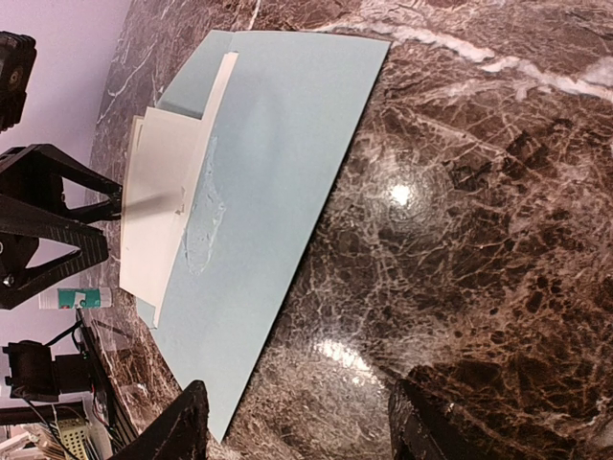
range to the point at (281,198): 135 millimeters
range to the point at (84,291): 312 millimeters
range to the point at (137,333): 265 millimeters
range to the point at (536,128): 70 millimeters
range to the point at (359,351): 106 millimeters
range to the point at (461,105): 85 millimeters
